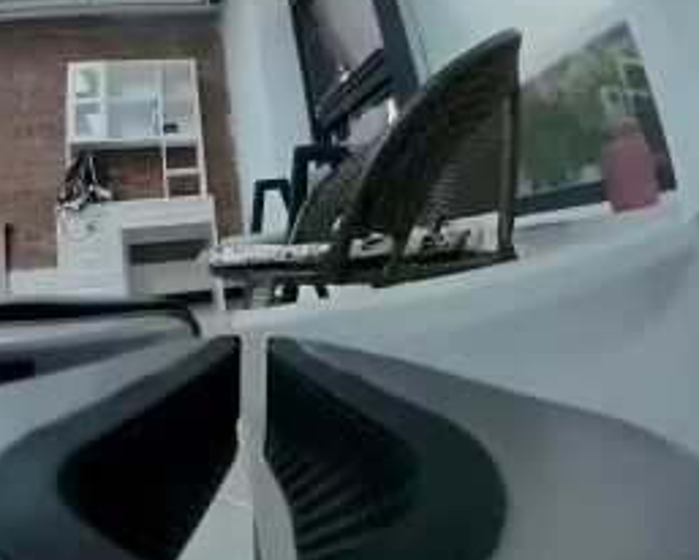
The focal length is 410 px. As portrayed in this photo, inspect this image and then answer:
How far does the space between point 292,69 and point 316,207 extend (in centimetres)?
174.3

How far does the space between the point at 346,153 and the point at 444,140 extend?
0.547m

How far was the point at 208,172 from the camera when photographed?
3.050m

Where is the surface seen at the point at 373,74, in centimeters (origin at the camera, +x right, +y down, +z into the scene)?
(13.5, -86.4, 164.4)

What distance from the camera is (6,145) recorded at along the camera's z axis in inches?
93.49

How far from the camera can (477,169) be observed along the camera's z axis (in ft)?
2.048

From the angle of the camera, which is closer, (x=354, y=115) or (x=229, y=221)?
(x=354, y=115)

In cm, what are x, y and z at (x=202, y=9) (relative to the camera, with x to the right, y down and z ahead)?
(-121.8, -231.8, 288.6)

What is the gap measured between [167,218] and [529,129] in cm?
208.2

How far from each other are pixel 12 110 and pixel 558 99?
356.8 cm

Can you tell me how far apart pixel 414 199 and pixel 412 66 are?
1212mm

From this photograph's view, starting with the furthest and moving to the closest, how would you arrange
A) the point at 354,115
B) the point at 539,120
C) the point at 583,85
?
the point at 354,115 → the point at 539,120 → the point at 583,85

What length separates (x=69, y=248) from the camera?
2121 mm

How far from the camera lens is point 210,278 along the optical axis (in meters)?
3.078

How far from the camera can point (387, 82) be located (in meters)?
1.629

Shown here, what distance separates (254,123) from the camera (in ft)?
7.991

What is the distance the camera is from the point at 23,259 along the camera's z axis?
8.279 feet

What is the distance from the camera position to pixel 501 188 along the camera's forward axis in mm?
568

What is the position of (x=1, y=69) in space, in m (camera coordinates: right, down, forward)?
(-2.800, -1.561, 2.264)

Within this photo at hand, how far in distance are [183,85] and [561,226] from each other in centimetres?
298.8

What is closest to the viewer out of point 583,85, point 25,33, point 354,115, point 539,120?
point 583,85

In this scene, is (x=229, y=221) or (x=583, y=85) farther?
(x=229, y=221)

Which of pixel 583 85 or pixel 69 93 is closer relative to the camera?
pixel 583 85
